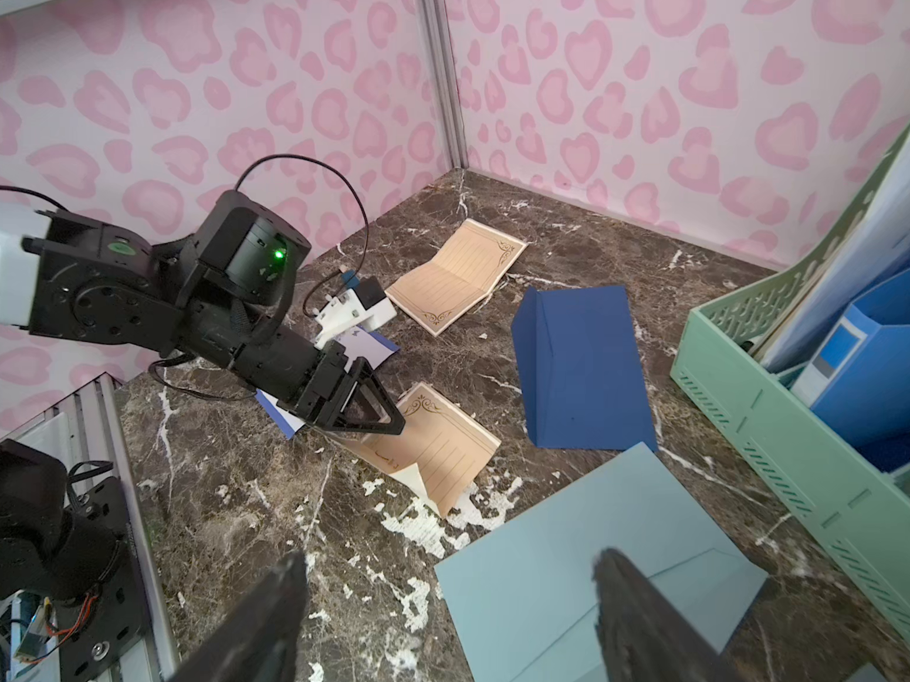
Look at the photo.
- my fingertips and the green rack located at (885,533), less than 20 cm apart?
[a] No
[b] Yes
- [a] No
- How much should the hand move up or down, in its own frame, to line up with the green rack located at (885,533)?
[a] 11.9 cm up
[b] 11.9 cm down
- [b] 11.9 cm down
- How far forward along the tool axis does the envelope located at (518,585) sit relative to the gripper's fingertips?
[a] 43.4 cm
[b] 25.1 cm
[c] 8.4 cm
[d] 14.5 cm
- [d] 14.5 cm
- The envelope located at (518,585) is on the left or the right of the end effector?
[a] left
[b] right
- [b] right
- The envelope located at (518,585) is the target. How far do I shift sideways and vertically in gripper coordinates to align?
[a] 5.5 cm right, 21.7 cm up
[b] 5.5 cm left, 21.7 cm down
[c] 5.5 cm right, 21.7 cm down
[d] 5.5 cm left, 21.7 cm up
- [c] 5.5 cm right, 21.7 cm down
